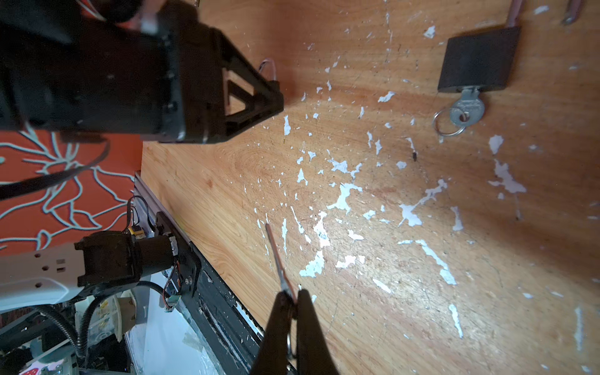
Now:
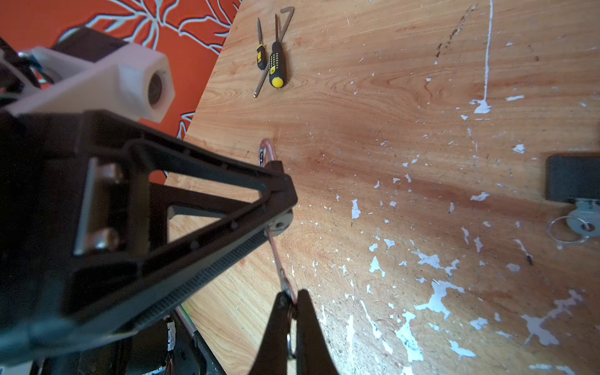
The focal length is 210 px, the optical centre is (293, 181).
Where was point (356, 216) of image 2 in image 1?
[287, 133]
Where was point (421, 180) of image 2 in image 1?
[339, 86]
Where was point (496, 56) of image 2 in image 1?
out of view
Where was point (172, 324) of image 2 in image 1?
[173, 238]
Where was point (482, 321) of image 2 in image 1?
[372, 212]
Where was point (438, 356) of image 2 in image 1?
[340, 241]
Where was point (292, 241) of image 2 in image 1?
[242, 163]
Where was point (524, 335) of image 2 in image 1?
[398, 220]
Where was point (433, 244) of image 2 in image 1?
[344, 151]
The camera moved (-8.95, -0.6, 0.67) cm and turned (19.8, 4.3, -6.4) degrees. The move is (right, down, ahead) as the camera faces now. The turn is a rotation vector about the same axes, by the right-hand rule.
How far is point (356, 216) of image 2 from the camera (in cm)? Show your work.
Same point in image 1: (287, 133)
Lens distortion: small
Corrected for the turn = (287, 133) rotated by (-19.8, -4.3, 6.4) degrees = (273, 205)
Parallax in x = 273 − 356 = -83 px
Pixels from centre = 273 − 293 = -20 px
Depth = (focal length × move right − pixels from centre × move ahead) ÷ parallax = (210 × (-8.95) − (-20) × 0.67) ÷ (-83) = (-1879.5 − (-13.4)) ÷ (-83) = -1866.1 ÷ (-83) = 22.5 cm
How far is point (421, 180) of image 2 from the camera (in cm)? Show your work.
Same point in image 1: (339, 86)
Lens distortion: small
Corrected for the turn = (339, 86) rotated by (-19.8, -4.3, 6.4) degrees = (325, 169)
Parallax in x = 325 − 421 = -96 px
Pixels from centre = 325 − 293 = 32 px
Depth = (focal length × move right − pixels from centre × move ahead) ÷ parallax = (210 × (-8.95) − 32 × 0.67) ÷ (-96) = (-1879.5 − 21.44) ÷ (-96) = -1900.94 ÷ (-96) = 19.8 cm
